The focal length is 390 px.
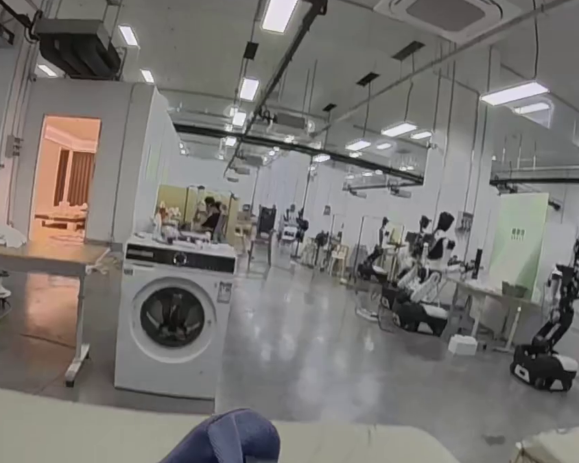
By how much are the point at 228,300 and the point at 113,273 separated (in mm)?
3845

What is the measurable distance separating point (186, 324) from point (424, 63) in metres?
8.104

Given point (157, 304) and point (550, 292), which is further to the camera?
point (550, 292)

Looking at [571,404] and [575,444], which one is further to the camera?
[571,404]

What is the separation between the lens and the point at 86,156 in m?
6.472

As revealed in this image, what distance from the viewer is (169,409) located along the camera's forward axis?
1802 millimetres

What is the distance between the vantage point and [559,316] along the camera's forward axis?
11.016 ft

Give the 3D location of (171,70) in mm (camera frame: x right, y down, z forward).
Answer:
(-2763, -4029, 8823)

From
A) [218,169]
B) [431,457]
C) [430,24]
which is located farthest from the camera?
[218,169]

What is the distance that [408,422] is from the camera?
7.172ft

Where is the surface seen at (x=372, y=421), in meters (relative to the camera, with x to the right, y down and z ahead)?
(0.526, 1.127, 2.137)

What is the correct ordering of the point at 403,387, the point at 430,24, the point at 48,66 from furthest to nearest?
the point at 48,66 → the point at 430,24 → the point at 403,387

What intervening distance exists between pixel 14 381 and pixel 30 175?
5584 millimetres

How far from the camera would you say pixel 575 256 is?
340.6 centimetres

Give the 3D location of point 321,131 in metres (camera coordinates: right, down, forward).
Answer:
(0.759, -2.330, 8.925)

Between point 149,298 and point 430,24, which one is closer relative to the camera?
point 149,298

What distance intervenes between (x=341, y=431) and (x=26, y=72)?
23.827 ft

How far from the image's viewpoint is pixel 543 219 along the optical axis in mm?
4368

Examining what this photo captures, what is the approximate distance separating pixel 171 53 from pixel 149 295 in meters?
8.449

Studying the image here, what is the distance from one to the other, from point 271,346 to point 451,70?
6315 mm

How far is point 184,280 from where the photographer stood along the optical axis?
75.10 inches

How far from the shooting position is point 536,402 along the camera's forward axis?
2.832 meters

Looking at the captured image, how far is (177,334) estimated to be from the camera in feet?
6.673
